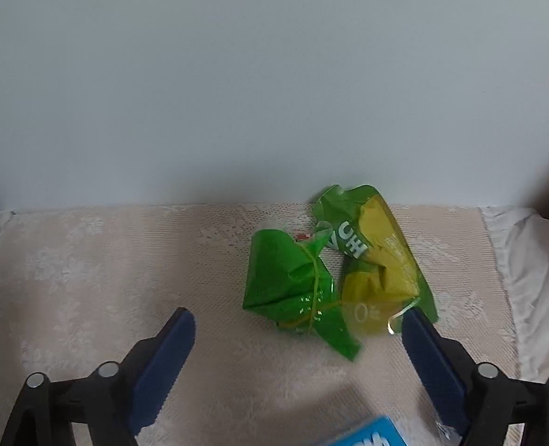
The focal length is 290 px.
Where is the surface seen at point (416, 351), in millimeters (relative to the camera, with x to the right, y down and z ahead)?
(52, 48, 90)

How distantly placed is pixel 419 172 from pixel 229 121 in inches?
5.93

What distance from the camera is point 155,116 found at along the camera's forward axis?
182 millimetres

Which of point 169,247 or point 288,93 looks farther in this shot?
point 169,247

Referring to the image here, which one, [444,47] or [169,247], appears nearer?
[444,47]

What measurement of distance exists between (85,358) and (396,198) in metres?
0.289

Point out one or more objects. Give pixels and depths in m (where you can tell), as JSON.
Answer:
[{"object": "lace-covered table", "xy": [110, 263]}, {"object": "white wall", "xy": [298, 66], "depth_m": 0.149}]

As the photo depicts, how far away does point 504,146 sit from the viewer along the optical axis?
16.9 cm

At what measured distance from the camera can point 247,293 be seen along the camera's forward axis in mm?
159

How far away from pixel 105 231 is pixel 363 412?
25.2 centimetres

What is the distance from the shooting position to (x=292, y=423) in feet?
0.480

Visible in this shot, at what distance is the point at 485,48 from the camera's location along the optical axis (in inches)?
4.42

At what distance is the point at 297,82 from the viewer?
6.21 inches

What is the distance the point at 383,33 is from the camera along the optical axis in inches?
4.88

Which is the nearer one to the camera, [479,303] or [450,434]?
[450,434]

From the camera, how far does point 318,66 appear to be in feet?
0.485

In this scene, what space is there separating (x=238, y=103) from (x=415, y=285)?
16.5 cm

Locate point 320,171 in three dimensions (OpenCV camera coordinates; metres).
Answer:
(0.035, -0.040, 0.219)
